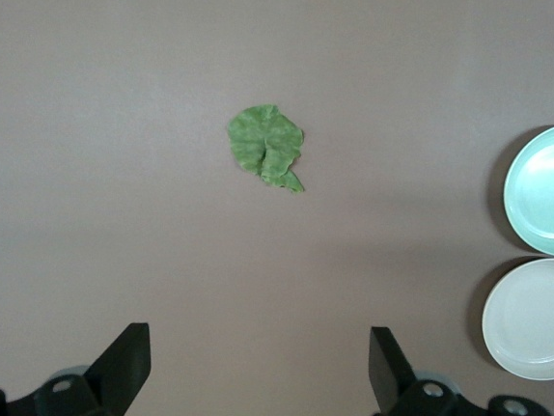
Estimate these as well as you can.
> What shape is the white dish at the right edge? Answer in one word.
Round
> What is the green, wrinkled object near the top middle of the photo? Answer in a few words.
A leafy green leaf
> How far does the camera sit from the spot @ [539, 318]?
Approx. 58.0 centimeters
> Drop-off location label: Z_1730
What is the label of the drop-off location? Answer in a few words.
Z_1730
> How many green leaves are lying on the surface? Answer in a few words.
One leaf
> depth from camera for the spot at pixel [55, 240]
Approx. 61.1 centimeters
